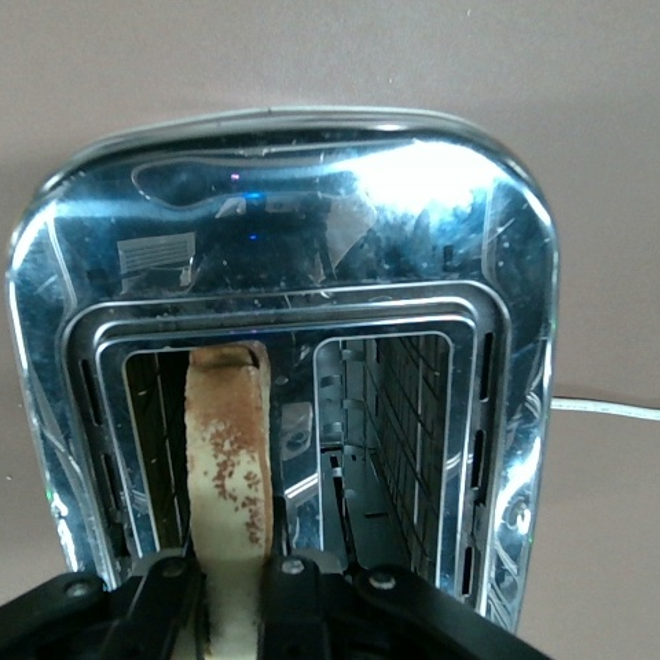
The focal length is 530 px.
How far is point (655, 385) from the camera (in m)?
0.354
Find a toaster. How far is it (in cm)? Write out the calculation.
Pixel: (374, 244)
Opposite edges: (12, 322), (551, 380)
Span in pixels = √((551 − 12)² + (380 − 322)²) = 542 px
True span ≈ 14.7 cm
Depth = focal length × true span ÷ span in pixels = 530 × 14.7 ÷ 542 = 14.4 cm
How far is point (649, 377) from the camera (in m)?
0.352
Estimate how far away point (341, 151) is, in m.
0.129
